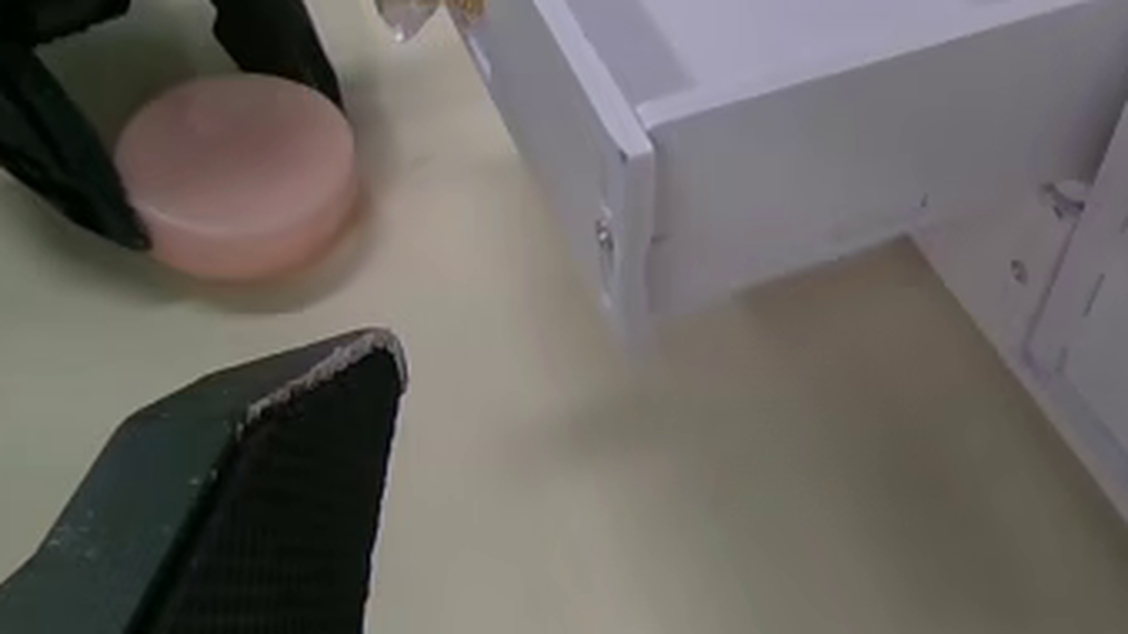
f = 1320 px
Q1. Sweeping sideways from the photo's centre, which direction gets you to the round pink makeup sponge before you hit the edge, left or right?
A1. left

Q2. Would the round pink makeup sponge sit on the right once the photo is rotated through 180 degrees?
A2. yes

